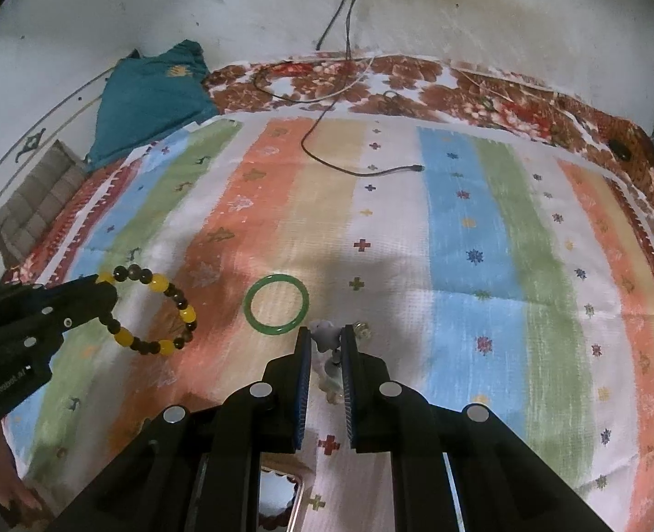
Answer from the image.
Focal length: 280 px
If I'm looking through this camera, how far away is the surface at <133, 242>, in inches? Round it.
around 15 inches
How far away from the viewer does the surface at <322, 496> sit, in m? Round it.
around 0.18 meters
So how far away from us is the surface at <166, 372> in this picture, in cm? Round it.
around 25 centimeters
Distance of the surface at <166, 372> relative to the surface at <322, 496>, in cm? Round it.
around 20 centimeters
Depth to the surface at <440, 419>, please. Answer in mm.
around 67 millimeters
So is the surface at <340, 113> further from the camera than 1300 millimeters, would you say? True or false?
false
